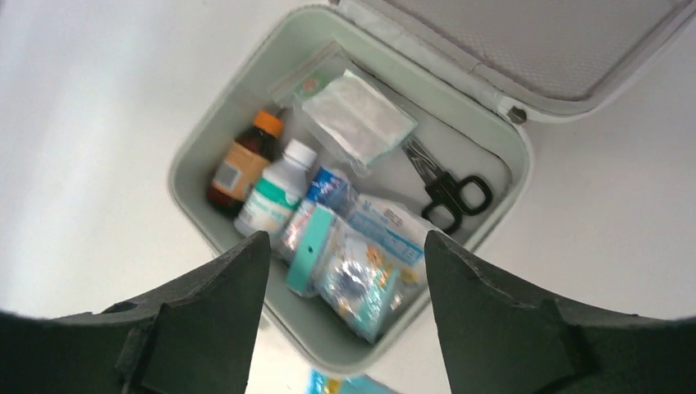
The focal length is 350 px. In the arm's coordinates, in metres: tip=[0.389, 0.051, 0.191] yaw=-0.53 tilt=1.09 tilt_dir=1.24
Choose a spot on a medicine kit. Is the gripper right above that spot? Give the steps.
Medicine kit: pixel (474, 67)
Spot straight below the gripper: (413, 246)
Offset right in the picture ≈ 0.056 m
Offset up in the picture ≈ 0.116 m
Picture right, in the arm's axes = (cos(yaw), sin(yaw)) = (cos(-0.53), sin(-0.53)) = (0.863, -0.506)
Picture up, in the arm's axes = (-sin(yaw), cos(yaw)) = (0.506, 0.863)
Move = offset right × picture right + offset up × picture up = 0.056 × (0.863, -0.506) + 0.116 × (0.506, 0.863) = (0.107, 0.072) m
New position = tip + move = (0.389, 0.051) + (0.107, 0.072) = (0.496, 0.123) m
Length of the move = √(0.107² + 0.072²) = 0.129 m
Lined up (within 0.02 m)? 0.129 ≥ 0.02, so no
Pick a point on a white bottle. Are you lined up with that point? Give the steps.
White bottle: pixel (272, 204)
Spot straight below the gripper: (413, 246)
Offset right in the picture ≈ -0.123 m
Offset up in the picture ≈ 0.038 m
Picture right, in the arm's axes = (cos(yaw), sin(yaw)) = (cos(-0.53), sin(-0.53)) = (0.863, -0.506)
Picture up, in the arm's axes = (-sin(yaw), cos(yaw)) = (0.506, 0.863)
Move = offset right × picture right + offset up × picture up = -0.123 × (0.863, -0.506) + 0.038 × (0.506, 0.863) = (-0.087, 0.095) m
New position = tip + move = (0.389, 0.051) + (-0.087, 0.095) = (0.302, 0.146) m
Length of the move = √((-0.087)² + 0.095²) = 0.129 m
Lined up (within 0.02 m)? 0.129 ≥ 0.02, so no
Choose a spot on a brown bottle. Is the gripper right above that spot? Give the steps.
Brown bottle: pixel (249, 158)
Spot straight below the gripper: (413, 246)
Offset right in the picture ≈ -0.150 m
Offset up in the picture ≈ 0.085 m
Picture right, in the arm's axes = (cos(yaw), sin(yaw)) = (cos(-0.53), sin(-0.53)) = (0.863, -0.506)
Picture up, in the arm's axes = (-sin(yaw), cos(yaw)) = (0.506, 0.863)
Move = offset right × picture right + offset up × picture up = -0.150 × (0.863, -0.506) + 0.085 × (0.506, 0.863) = (-0.086, 0.149) m
New position = tip + move = (0.389, 0.051) + (-0.086, 0.149) = (0.303, 0.200) m
Length of the move = √((-0.086)² + 0.149²) = 0.172 m
Lined up (within 0.02 m)? 0.172 ≥ 0.02, so no
